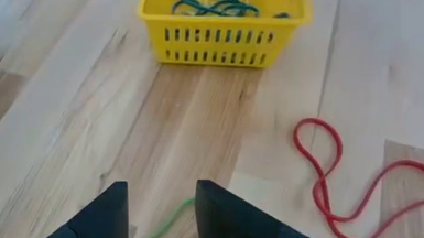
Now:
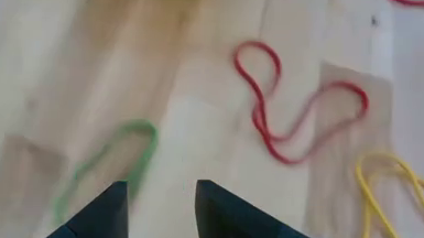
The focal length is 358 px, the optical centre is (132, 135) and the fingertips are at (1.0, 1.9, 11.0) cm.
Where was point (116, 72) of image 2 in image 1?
[180, 148]
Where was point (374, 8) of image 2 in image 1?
out of view
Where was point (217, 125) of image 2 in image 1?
[278, 202]
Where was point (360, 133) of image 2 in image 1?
out of view
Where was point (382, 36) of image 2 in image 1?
out of view
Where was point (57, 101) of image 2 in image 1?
[126, 175]
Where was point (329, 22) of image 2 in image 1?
[392, 96]
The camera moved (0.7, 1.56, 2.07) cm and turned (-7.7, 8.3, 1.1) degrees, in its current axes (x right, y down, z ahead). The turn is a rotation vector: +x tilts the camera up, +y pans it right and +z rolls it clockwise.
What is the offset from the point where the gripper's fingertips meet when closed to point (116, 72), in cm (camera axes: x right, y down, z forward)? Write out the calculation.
In image 1: (180, 148)
Lens distortion: small
With the camera's turn undone = (180, 148) rotated by (7.7, -8.3, -1.1) degrees = (128, 99)
Shift in y = 99 - 72 = 27 px
Pixels from centre = 99 - 135 = -36 px
Depth = (focal length * move down - pixels from centre * move ahead) / shift = (358 * 1.56 - (-36) * 2.07) / 27 = (558.48 - (-74.52)) / 27 = 633 / 27 = 23.4 cm
Right of the camera = (x - centre x) * depth / focal length = (116 - 132) * 23.4 / 358 = -1.0 cm
Down from the camera = (y - centre y) * depth / focal length = (72 - 135) * 23.4 / 358 = -4.1 cm
From the fingertips = (right, down, depth) - fingertips = (-1.0, -4.1, 23.4) - (1.0, 1.9, 11.0) = (-2.0, -6.0, 12.4) cm
Between the fingers? no
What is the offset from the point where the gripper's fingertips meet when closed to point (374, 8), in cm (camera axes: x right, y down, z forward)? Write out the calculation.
In image 1: out of view, so can't triangulate
Depth ~ 25.9 cm
Right of the camera ~ 17.8 cm
Down from the camera ~ -9.3 cm
From the fingertips = (right, down, depth) - fingertips = (17.8, -9.3, 25.9) - (1.0, 1.9, 11.0) = (16.8, -11.2, 14.9) cm
Between the fingers? no
